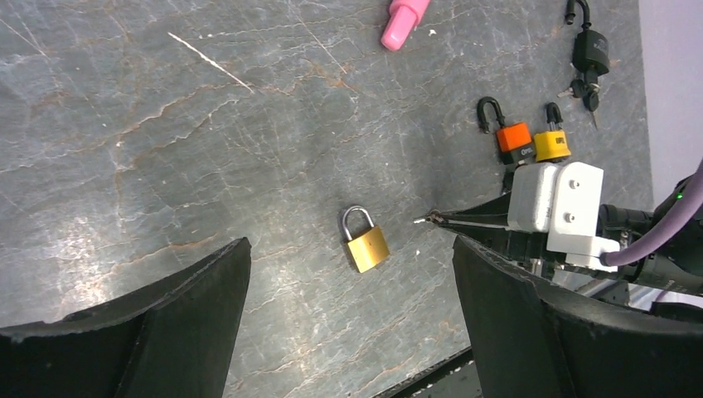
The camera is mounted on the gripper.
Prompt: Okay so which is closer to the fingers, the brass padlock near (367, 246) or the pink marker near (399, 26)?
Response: brass padlock

